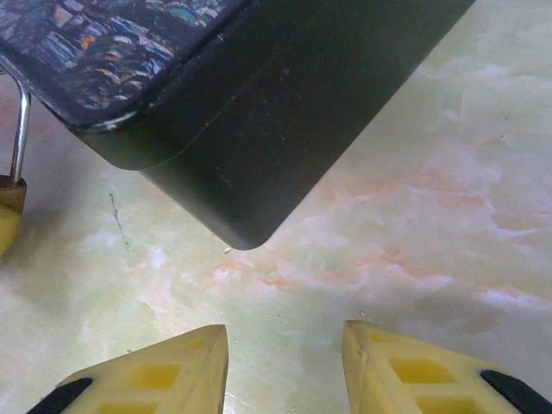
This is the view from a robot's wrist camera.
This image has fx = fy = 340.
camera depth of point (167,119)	6.7 centimetres
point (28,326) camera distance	14.9 centimetres
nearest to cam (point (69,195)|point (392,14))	point (392,14)
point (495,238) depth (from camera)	11.6 centimetres
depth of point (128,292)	14.3 centimetres
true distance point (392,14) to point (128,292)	14.8 centimetres
